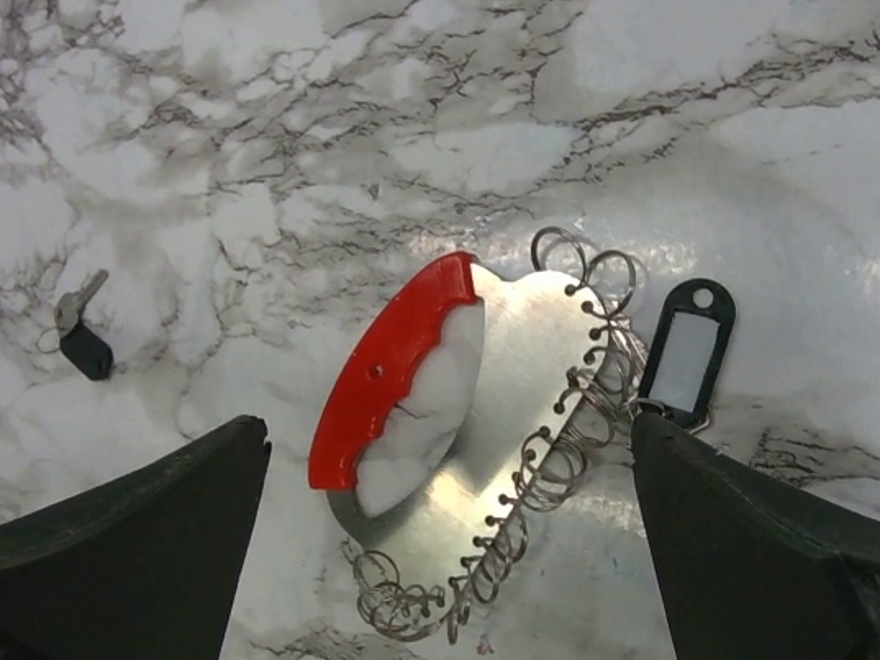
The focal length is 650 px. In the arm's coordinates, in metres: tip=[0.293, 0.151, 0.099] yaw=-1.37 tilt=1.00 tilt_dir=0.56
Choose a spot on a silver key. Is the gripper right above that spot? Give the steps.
Silver key: at (71, 303)
Where the gripper would land: (573, 406)
Error right in the picture ≈ -0.296 m
Error up in the picture ≈ 0.053 m
Picture right, in the arm's axes = (cos(yaw), sin(yaw)) = (cos(-1.37), sin(-1.37)) = (0.199, -0.980)
Picture up, in the arm's axes = (-sin(yaw), cos(yaw)) = (0.980, 0.199)
Move = error right · picture right + error up · picture up = -0.296 · (0.199, -0.980) + 0.053 · (0.980, 0.199) = (-0.007, 0.301) m
Goal = tip + move = (0.293, 0.151) + (-0.007, 0.301) = (0.286, 0.452) m
Distance to move = √((-0.007)² + 0.301²) = 0.301 m
Lined up (within 0.02 m)? 0.301 ≥ 0.02, so no
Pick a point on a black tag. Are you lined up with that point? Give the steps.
Black tag: at (698, 315)
Where the gripper would land: (573, 406)
Error right in the picture ≈ 0.043 m
Error up in the picture ≈ 0.030 m
Picture right, in the arm's axes = (cos(yaw), sin(yaw)) = (cos(-1.37), sin(-1.37)) = (0.199, -0.980)
Picture up, in the arm's axes = (-sin(yaw), cos(yaw)) = (0.980, 0.199)
Move = error right · picture right + error up · picture up = 0.043 · (0.199, -0.980) + 0.030 · (0.980, 0.199) = (0.038, -0.036) m
Goal = tip + move = (0.293, 0.151) + (0.038, -0.036) = (0.331, 0.115) m
Distance to move = √(0.038² + (-0.036)²) = 0.052 m
Lined up (within 0.02 m)? 0.052 ≥ 0.02, so no
